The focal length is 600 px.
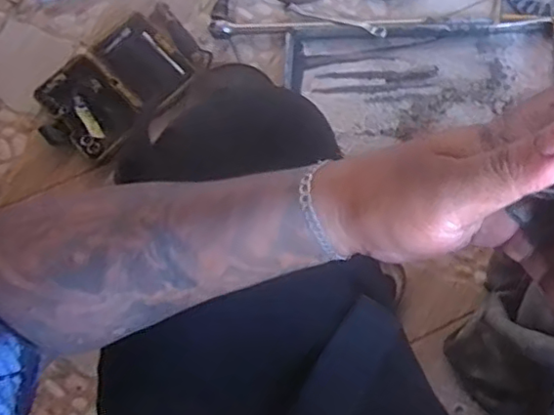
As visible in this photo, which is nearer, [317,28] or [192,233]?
[192,233]

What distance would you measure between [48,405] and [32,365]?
0.530m

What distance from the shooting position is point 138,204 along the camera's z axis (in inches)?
13.19

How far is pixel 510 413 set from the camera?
0.705 m

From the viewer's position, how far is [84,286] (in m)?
0.336

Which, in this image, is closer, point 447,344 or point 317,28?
point 447,344

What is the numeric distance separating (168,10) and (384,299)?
688 millimetres

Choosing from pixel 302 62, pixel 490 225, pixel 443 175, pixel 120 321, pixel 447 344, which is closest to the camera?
pixel 443 175

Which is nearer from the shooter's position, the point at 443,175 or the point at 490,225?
the point at 443,175

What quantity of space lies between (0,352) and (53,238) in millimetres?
63

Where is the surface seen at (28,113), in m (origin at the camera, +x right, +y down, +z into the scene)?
(-0.338, -0.139, 0.962)

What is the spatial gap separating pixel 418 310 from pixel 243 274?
0.508m

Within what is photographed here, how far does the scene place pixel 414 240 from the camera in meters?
0.242

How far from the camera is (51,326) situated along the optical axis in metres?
0.349

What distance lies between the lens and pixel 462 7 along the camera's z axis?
83.7 centimetres

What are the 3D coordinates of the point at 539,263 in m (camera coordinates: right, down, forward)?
(0.129, 0.028, 0.278)

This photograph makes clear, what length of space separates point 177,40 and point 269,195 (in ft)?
2.282

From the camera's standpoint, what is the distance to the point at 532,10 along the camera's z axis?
0.791 meters

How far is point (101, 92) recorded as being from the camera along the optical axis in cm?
94.0

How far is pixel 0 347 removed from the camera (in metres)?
0.354

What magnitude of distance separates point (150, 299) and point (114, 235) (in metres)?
0.037

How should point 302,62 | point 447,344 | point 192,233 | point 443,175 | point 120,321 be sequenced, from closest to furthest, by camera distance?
point 443,175 → point 192,233 → point 120,321 → point 447,344 → point 302,62

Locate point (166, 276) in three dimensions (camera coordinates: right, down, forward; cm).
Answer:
(-5.0, 3.3, 32.3)
